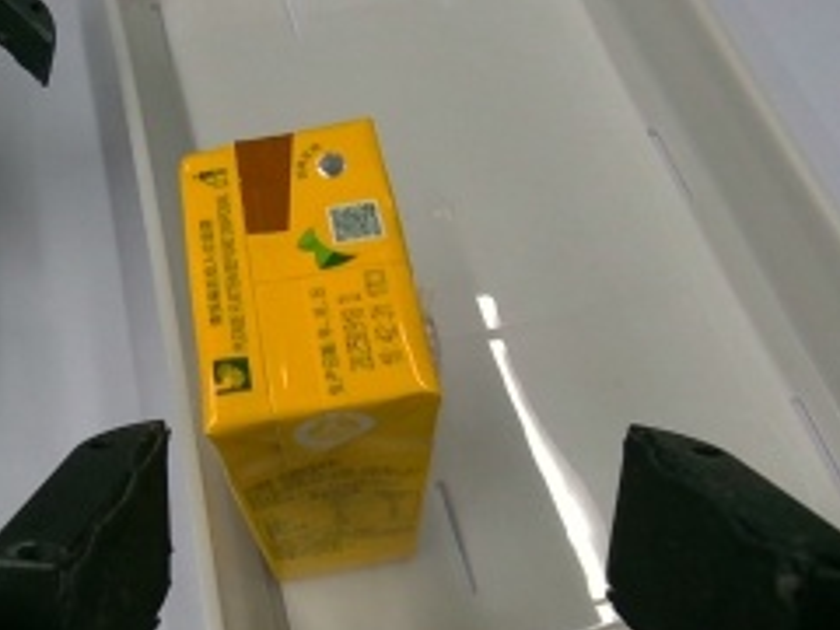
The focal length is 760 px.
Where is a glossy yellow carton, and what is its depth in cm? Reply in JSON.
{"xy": [320, 390], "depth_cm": 12.8}
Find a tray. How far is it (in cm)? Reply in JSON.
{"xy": [656, 292], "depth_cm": 25.4}
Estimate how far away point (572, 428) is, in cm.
23.6
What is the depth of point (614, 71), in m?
0.297
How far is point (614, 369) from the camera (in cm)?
24.3
